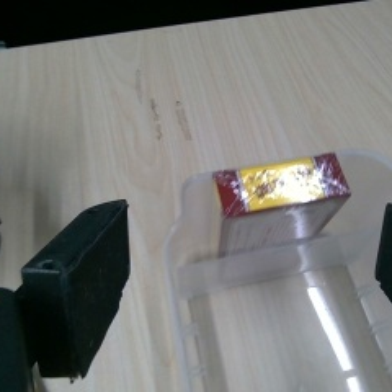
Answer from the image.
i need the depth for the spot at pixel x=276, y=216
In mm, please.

161 millimeters

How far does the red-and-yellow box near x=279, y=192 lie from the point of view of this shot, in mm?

154 millimeters

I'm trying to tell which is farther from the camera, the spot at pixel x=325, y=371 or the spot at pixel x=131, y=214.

The spot at pixel x=131, y=214

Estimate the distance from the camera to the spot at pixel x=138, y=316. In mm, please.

251 millimeters

